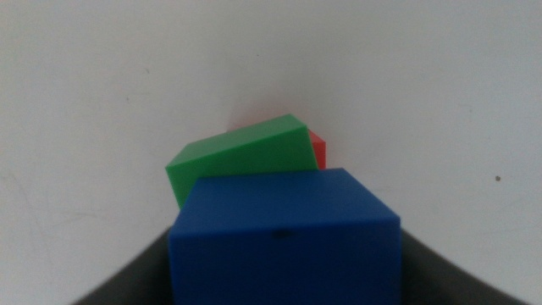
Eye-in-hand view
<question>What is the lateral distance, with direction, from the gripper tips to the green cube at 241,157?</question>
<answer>Left 14 millimeters.</answer>
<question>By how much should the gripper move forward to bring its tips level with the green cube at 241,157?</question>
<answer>Roughly 20 millimeters.</answer>
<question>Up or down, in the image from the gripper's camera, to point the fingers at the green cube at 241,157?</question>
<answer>Up.</answer>
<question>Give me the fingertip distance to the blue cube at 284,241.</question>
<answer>Roughly 30 millimeters.</answer>
